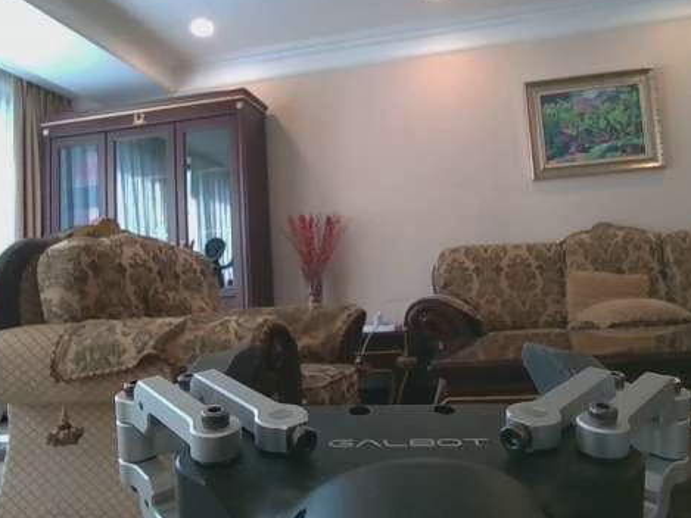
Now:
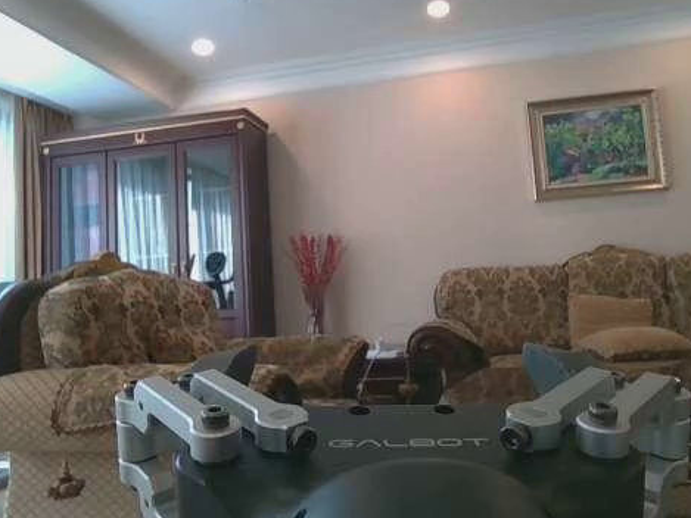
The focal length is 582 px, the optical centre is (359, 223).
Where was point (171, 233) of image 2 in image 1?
[170, 213]
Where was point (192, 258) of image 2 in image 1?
[191, 240]
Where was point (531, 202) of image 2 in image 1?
[529, 181]
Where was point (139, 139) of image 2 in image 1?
[138, 119]
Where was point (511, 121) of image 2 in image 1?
[510, 101]
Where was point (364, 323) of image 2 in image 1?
[362, 298]
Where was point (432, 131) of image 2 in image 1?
[430, 112]
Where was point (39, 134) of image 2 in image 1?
[38, 116]
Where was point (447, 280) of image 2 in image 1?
[445, 258]
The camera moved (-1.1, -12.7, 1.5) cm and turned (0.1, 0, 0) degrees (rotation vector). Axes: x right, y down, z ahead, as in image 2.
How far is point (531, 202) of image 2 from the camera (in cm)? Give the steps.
In image 1: (529, 181)
Lens distortion: small
Without the rotation = (529, 181) rotated by (-0.1, 0, 0) degrees = (529, 182)
Parallax in y = 182 - 202 = -20 px
Pixels from centre = 182 - 223 = -41 px
Depth = (focal length * move down - pixels from centre * move ahead) / parallax = (582 * (-12.7) - (-41) * 1.5) / (-20) = (-7391.4 - (-61.5)) / (-20) = -7329.9 / (-20) = 366.5 cm
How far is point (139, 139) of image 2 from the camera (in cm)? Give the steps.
In image 1: (138, 119)
Lens distortion: small
Without the rotation = (138, 119) rotated by (-0.1, 0, 0) degrees = (138, 120)
Parallax in y = 120 - 139 = -19 px
Pixels from centre = 120 - 223 = -103 px
Depth = (focal length * move down - pixels from centre * move ahead) / parallax = (582 * (-12.7) - (-103) * 1.5) / (-19) = (-7391.4 - (-154.5)) / (-19) = -7236.9 / (-19) = 380.9 cm
